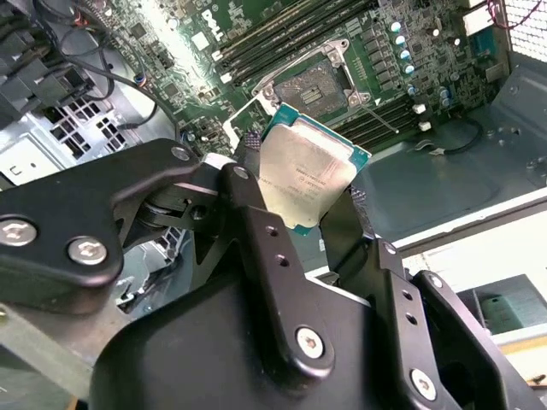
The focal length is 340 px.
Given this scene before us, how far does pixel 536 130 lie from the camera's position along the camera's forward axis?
0.24 metres

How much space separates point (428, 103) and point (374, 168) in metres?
0.08

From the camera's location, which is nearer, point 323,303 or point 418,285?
point 323,303

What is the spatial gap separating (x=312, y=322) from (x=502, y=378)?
0.05 metres

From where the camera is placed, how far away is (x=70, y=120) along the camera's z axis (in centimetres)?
31.9

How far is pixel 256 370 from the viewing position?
2.39 inches

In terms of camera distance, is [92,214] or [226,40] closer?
[92,214]

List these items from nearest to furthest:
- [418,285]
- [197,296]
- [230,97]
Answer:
1. [197,296]
2. [418,285]
3. [230,97]

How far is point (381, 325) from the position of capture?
3.30 inches

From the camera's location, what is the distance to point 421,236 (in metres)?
0.24

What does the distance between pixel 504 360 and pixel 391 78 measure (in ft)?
0.95

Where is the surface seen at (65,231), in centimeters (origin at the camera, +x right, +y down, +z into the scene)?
(-3.9, 0.5, 6.3)

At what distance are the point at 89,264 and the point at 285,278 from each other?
0.127 feet

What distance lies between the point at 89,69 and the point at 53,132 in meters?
0.07

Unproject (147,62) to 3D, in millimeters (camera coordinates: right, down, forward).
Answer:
(-121, -137, 328)

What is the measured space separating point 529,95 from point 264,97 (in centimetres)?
21.8

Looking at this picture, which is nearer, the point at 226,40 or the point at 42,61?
the point at 42,61

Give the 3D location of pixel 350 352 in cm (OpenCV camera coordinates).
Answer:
(1.7, 3.3, 7.4)

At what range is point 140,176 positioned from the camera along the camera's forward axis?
0.288 feet

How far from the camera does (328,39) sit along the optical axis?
12.13 inches

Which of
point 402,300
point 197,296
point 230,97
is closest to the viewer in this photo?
point 197,296

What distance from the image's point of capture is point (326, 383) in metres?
0.06

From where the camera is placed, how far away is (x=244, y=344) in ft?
0.21
